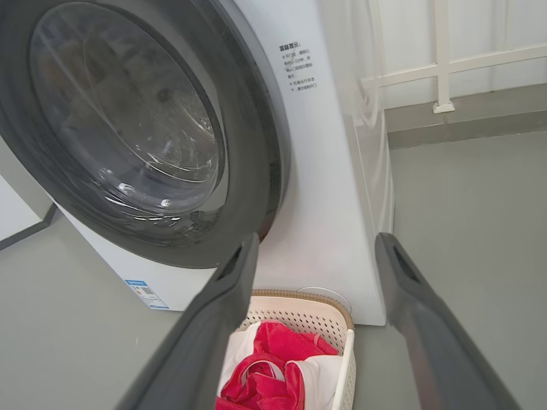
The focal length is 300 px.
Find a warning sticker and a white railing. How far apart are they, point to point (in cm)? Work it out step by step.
Warning sticker: at (295, 54), depth ≈ 30.7 cm
White railing: at (437, 71), depth ≈ 114.2 cm
Difference across the image ≈ 66.1 cm
Depth difference = 114.2 − 30.7 = 83.5 cm
Distance = √(difference across the image² + depth difference²) = √(66.1² + 83.5²) = 106.5 cm
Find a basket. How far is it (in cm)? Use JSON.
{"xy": [311, 312], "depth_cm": 54.2}
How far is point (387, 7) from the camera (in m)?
1.100
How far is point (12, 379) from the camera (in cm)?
78.7
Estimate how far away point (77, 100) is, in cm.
45.1
